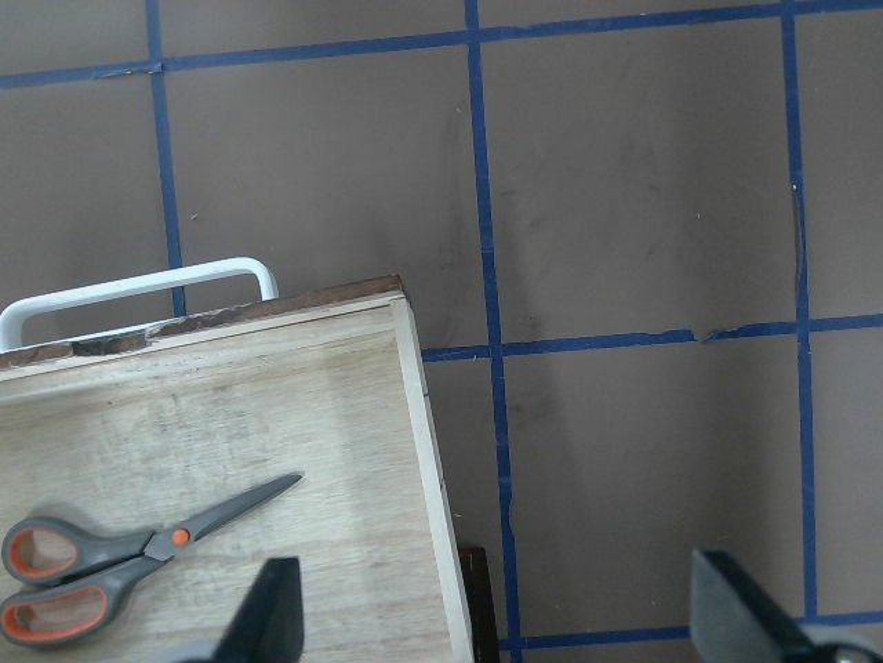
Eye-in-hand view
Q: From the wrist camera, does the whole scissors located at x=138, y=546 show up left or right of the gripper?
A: Left.
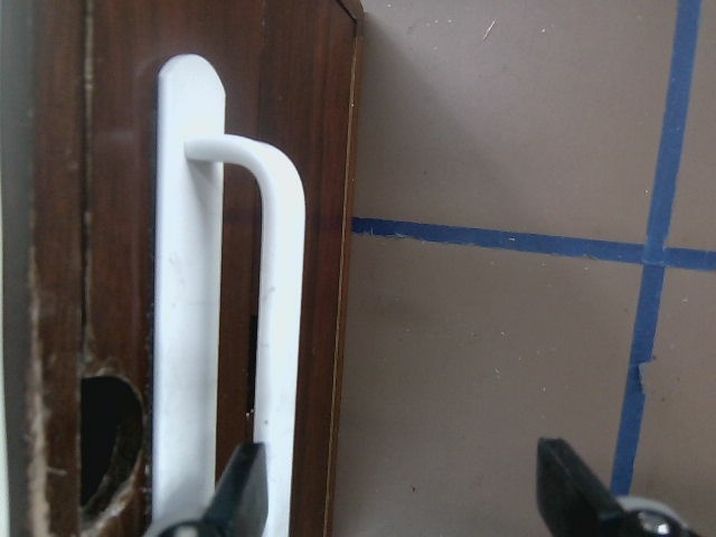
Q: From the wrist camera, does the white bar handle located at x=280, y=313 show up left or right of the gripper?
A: Left.
